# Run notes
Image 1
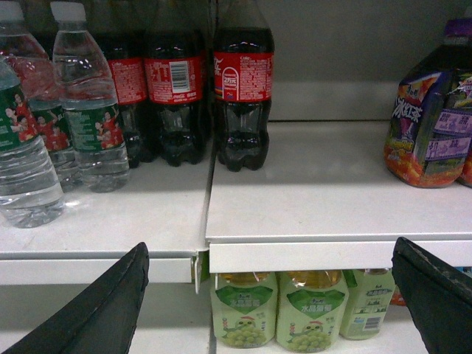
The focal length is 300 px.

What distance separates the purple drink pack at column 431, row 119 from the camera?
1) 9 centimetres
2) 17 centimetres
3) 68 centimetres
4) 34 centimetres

4)

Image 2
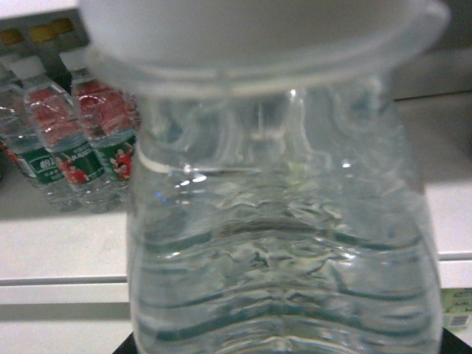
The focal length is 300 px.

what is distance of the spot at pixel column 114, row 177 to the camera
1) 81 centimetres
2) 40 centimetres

2)

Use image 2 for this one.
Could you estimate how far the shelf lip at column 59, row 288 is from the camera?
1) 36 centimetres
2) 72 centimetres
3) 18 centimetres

1)

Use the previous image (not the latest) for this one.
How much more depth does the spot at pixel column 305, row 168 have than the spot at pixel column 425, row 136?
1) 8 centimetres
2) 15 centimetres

1)

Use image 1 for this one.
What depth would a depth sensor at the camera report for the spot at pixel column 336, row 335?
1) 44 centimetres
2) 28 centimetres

1)

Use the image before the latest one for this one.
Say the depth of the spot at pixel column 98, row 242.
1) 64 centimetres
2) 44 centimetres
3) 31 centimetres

3)

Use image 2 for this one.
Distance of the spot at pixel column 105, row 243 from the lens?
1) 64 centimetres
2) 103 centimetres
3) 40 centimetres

3)

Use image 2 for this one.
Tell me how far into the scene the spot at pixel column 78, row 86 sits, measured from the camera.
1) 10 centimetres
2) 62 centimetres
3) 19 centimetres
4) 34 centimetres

4)

